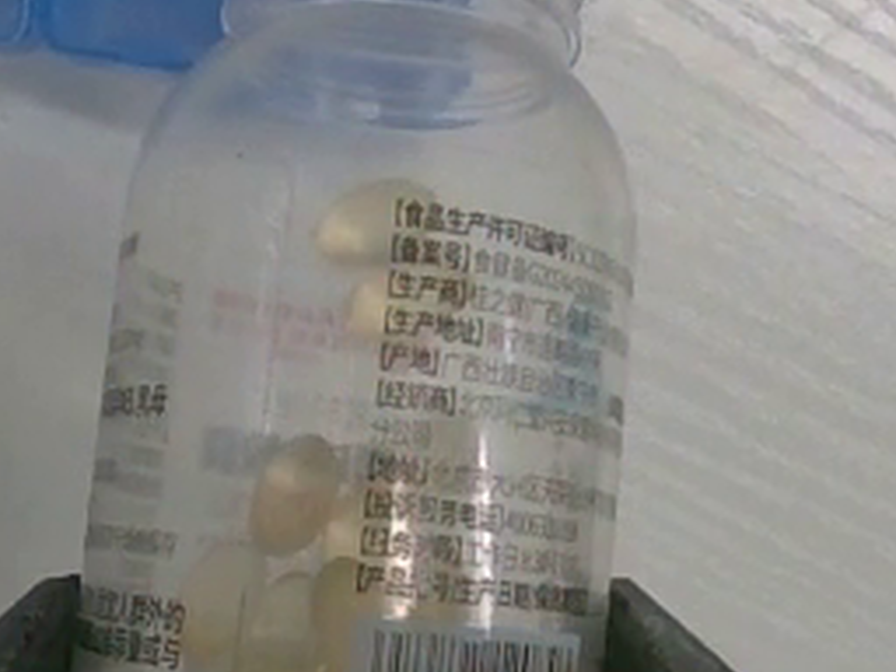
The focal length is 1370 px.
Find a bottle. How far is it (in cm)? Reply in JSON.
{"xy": [369, 330], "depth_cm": 11.4}
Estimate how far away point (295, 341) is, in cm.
11.5
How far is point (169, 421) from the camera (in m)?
0.118
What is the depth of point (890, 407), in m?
0.205
